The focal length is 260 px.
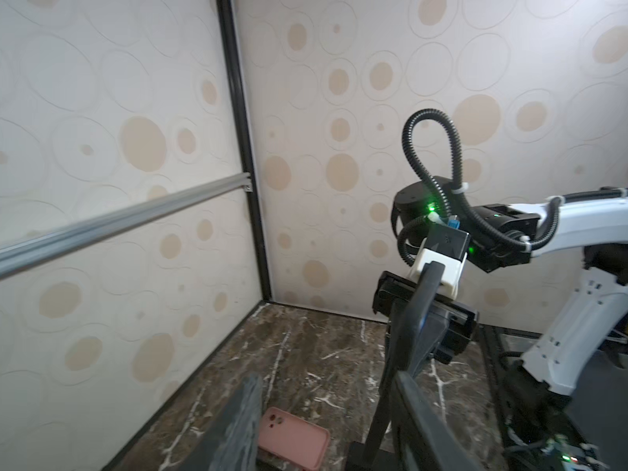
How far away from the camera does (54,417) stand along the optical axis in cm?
48.3

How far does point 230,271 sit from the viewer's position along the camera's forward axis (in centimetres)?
87.5

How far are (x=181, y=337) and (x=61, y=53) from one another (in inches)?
23.52

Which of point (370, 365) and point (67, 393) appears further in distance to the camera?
point (370, 365)

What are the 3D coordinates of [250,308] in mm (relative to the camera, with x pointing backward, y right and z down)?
(-974, -229, 250)

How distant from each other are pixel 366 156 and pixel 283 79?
318mm

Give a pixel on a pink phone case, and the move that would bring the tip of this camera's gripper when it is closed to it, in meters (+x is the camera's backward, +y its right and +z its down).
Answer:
[293,438], offset (-0.442, -0.043, 0.333)

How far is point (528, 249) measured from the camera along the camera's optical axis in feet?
0.968

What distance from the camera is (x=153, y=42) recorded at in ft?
1.944

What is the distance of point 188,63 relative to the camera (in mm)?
677

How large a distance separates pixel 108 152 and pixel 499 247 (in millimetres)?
674

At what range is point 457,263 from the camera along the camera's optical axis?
0.201 meters

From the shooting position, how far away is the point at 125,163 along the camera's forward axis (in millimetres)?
558

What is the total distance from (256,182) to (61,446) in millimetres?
715

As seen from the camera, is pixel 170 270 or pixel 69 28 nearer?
pixel 69 28

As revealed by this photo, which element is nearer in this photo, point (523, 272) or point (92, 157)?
point (92, 157)

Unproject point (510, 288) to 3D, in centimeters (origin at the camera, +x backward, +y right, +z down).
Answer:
(-71.0, 54.8, 13.7)

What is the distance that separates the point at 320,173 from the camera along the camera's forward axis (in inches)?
32.05
